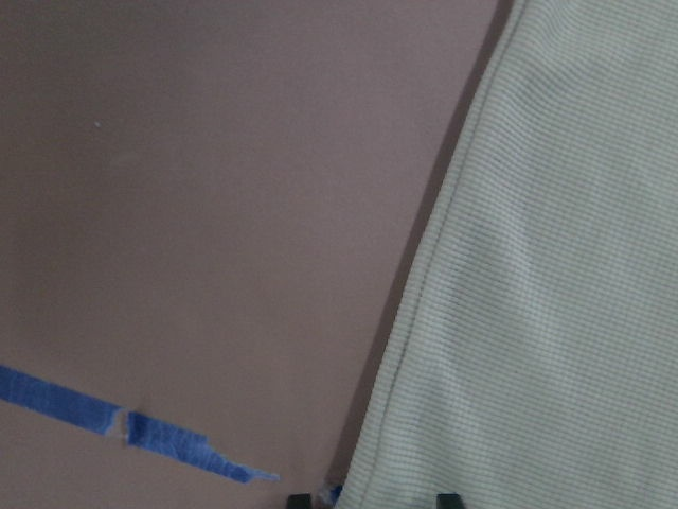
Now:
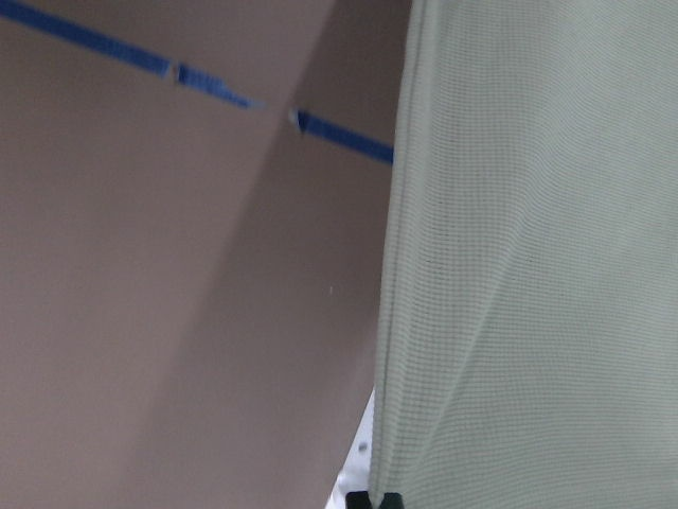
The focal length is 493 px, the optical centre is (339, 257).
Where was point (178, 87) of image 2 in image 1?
[130, 450]
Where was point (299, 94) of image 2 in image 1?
[337, 454]
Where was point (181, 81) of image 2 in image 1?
[135, 441]
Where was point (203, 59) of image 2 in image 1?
[175, 403]
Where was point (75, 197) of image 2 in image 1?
out of view
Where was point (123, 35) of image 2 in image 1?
[42, 367]
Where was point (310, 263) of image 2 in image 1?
out of view
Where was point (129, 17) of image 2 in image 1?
[55, 339]
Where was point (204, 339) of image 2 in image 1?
out of view
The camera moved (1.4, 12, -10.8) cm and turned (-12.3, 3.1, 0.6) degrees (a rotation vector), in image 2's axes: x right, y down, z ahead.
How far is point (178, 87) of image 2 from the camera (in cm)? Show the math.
Same point in image 1: (130, 450)
Lens distortion: small
Without the rotation = (130, 450) rotated by (12.3, -3.1, -0.6) degrees = (113, 341)
Shift in y = 341 - 87 = 254 px
Pixels from centre = 341 - 257 = 84 px
Depth = (focal length * move down - pixels from centre * move ahead) / shift = (493 * 12 - 84 * (-10.8)) / 254 = (5916 - (-907.2)) / 254 = 6823.2 / 254 = 26.9 cm
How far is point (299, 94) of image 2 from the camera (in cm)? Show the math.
Same point in image 1: (337, 454)
Lens distortion: small
Without the rotation = (337, 454) rotated by (12.3, -3.1, -0.6) degrees = (313, 340)
Shift in y = 340 - 94 = 246 px
Pixels from centre = 340 - 257 = 83 px
Depth = (focal length * move down - pixels from centre * move ahead) / shift = (493 * 12 - 83 * (-10.8)) / 246 = (5916 - (-896.4)) / 246 = 6812.4 / 246 = 27.7 cm
